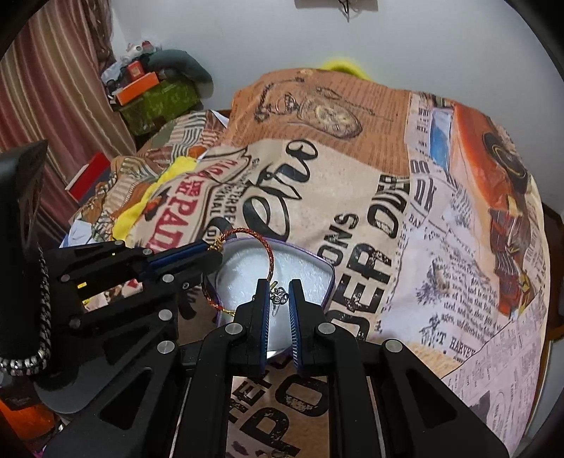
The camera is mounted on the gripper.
- foreground pick, the point at (196,101) vs the point at (306,94): the point at (306,94)
- 3D distance between the point at (306,94) and the point at (287,406): 482 millimeters
- proximity winner the point at (174,98) vs the point at (321,322): the point at (321,322)
- larger camera distance the point at (287,406) or the point at (356,324): the point at (356,324)
- sensor-to-point at (194,220) distance: 234 millimeters
